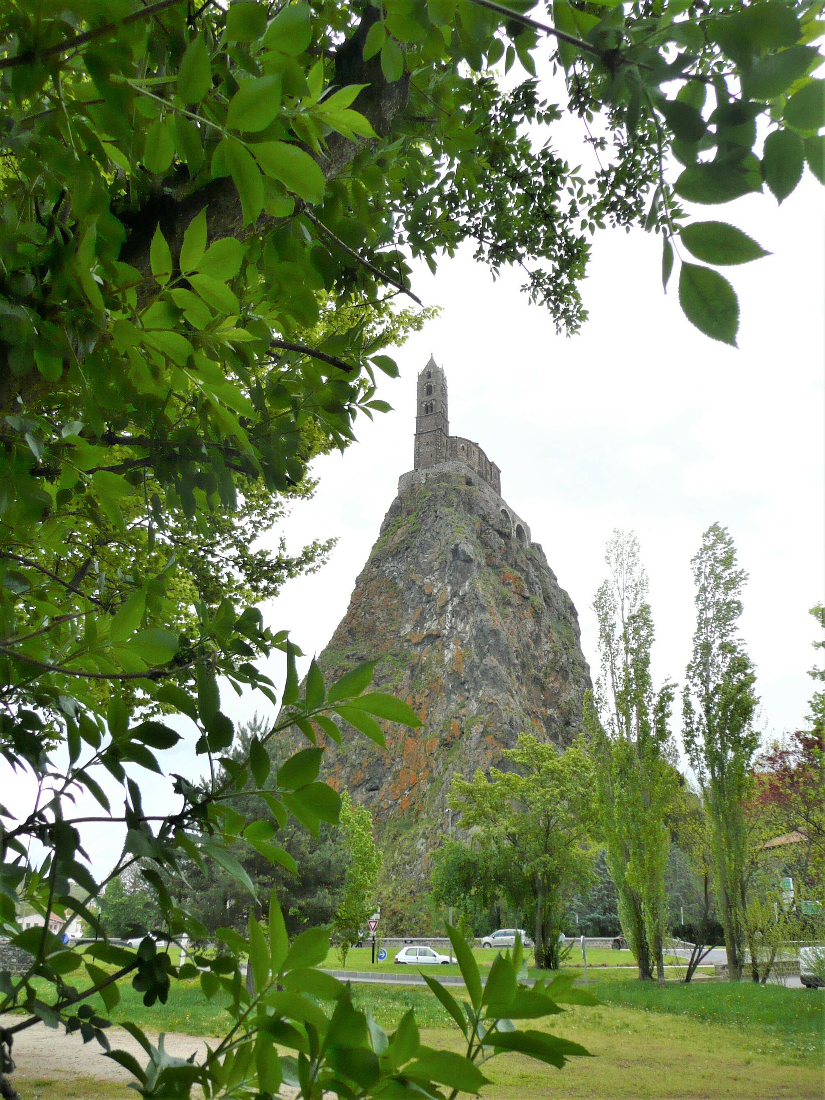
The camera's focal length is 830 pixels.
### Please report the distance between the lens and the tree branch at column 360, row 257.
1.25 m

